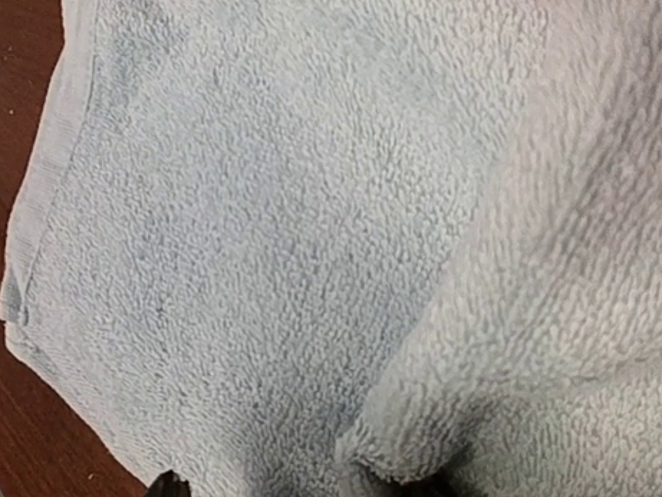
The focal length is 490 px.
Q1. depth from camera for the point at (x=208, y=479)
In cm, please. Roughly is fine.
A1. 11 cm

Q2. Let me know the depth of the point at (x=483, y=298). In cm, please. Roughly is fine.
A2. 7 cm

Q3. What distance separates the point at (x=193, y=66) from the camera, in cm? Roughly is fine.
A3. 13 cm

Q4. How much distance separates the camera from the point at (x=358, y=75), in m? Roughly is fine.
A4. 0.10 m

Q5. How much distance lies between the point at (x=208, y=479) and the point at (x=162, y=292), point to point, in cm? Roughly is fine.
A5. 5 cm

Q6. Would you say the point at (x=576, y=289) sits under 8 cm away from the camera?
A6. yep

